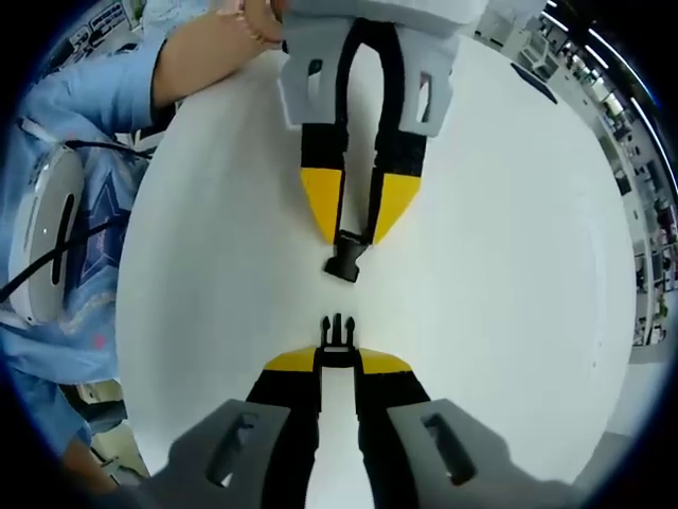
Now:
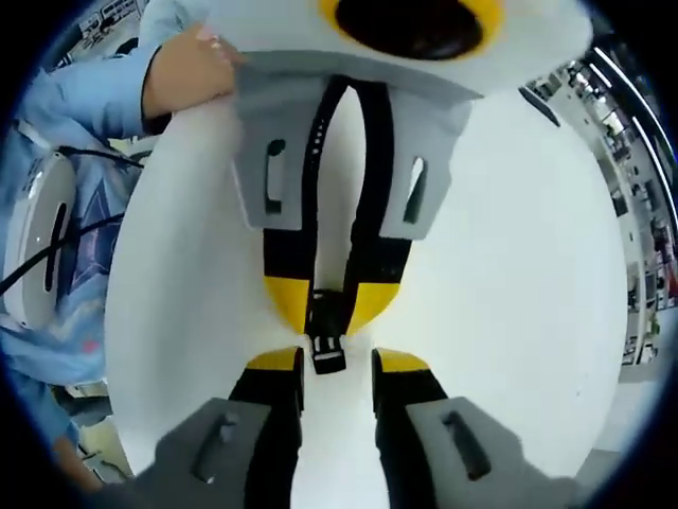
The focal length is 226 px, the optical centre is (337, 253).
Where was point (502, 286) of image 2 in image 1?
[517, 249]
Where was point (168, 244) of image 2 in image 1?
[181, 223]
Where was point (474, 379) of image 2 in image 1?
[498, 344]
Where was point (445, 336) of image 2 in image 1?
[467, 298]
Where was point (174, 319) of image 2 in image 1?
[188, 298]
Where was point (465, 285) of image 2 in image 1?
[482, 247]
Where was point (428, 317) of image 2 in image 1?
[449, 278]
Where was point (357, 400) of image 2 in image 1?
hidden
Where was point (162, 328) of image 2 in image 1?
[176, 309]
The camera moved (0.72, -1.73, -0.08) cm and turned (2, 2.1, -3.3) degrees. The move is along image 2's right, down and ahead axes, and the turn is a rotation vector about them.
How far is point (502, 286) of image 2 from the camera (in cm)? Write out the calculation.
In image 1: (517, 249)
Lens distortion: too large to triangulate
Depth ≈ 14.8 cm
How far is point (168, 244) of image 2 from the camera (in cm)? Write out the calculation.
In image 1: (181, 223)
Lens distortion: too large to triangulate
Depth ≈ 13.1 cm
